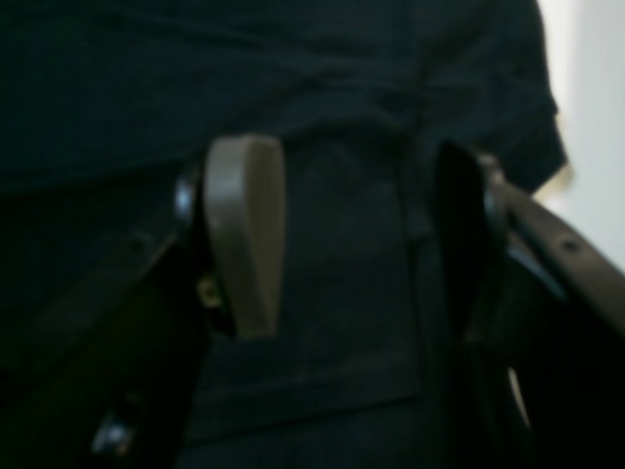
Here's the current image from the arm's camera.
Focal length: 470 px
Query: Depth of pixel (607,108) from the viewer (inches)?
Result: 9.0
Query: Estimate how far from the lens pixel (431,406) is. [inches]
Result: 7.8
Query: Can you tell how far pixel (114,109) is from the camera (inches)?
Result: 8.2
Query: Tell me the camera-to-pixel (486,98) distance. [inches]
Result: 8.7
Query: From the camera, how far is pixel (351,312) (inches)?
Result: 7.9
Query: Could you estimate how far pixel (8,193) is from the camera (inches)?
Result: 7.8
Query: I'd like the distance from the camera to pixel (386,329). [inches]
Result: 7.9
